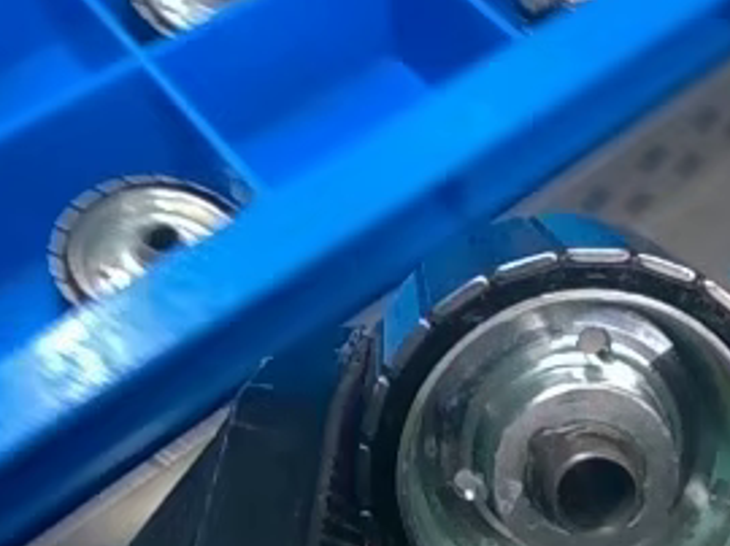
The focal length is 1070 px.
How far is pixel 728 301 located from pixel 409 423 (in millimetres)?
27

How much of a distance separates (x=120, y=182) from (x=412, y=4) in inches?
2.98

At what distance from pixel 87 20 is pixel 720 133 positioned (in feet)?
0.44

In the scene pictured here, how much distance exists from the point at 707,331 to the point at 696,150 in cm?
14.6

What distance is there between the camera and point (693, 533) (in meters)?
0.09

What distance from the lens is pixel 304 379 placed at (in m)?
0.09

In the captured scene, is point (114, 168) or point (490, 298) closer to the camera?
point (490, 298)

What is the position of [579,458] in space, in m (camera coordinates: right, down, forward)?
(0.017, 0.014, 0.082)

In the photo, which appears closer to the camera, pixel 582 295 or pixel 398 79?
pixel 582 295

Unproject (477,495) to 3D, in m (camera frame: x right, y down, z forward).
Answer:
(0.009, 0.018, 0.086)

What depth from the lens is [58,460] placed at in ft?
0.52

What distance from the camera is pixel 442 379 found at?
0.09 m

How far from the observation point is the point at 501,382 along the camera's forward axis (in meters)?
0.09

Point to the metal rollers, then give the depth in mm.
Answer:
[574, 482], 84 mm

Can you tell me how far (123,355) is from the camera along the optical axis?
154mm

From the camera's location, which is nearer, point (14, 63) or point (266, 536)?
point (266, 536)

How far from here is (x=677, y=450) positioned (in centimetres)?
8.5

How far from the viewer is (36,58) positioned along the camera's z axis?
0.25 metres
